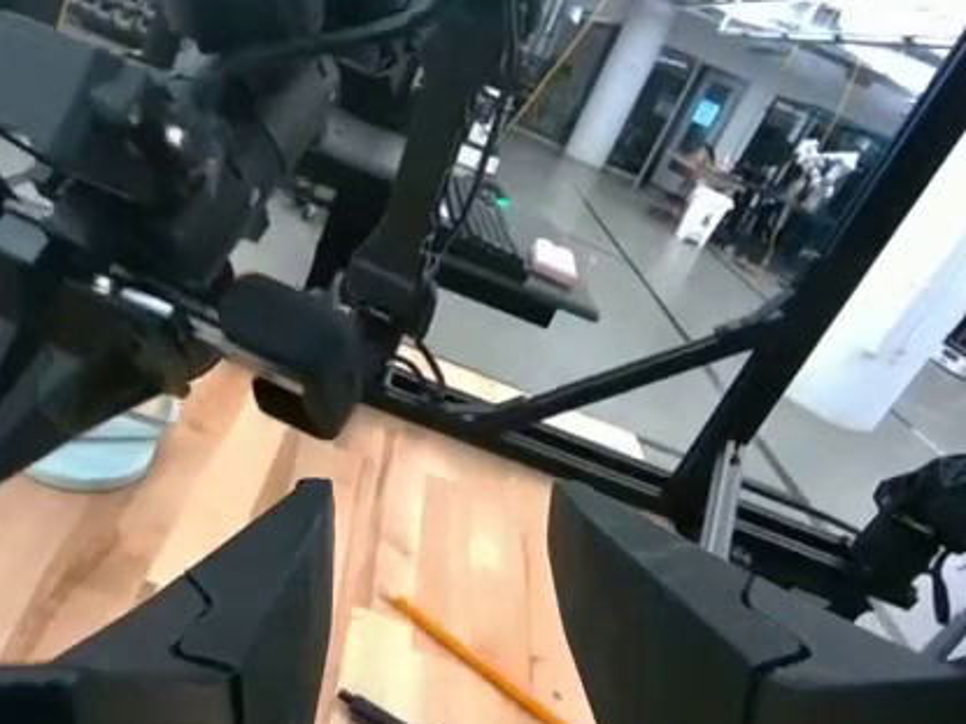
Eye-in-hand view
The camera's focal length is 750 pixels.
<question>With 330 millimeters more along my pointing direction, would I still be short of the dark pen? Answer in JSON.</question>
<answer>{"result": false}</answer>
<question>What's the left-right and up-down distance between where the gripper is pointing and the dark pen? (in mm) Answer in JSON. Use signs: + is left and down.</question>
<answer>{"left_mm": 17, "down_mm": 291}</answer>
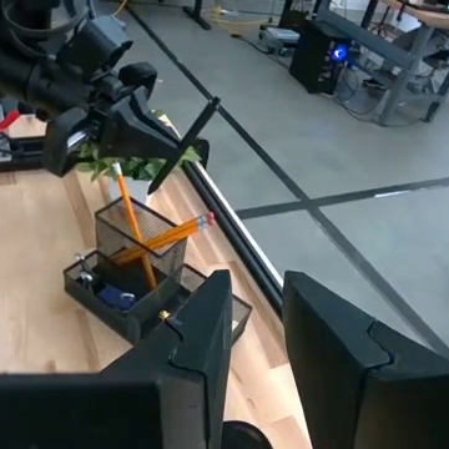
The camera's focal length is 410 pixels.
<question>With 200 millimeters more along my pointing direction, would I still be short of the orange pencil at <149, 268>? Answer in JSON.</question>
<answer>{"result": true}</answer>
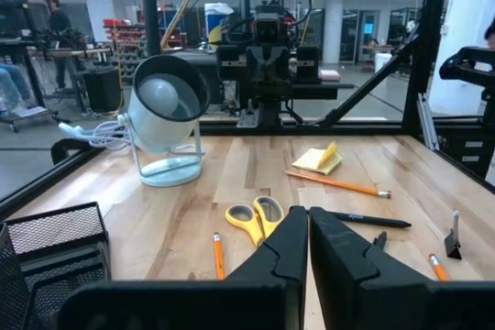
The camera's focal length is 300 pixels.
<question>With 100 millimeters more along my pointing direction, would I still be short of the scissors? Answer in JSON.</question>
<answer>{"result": true}</answer>
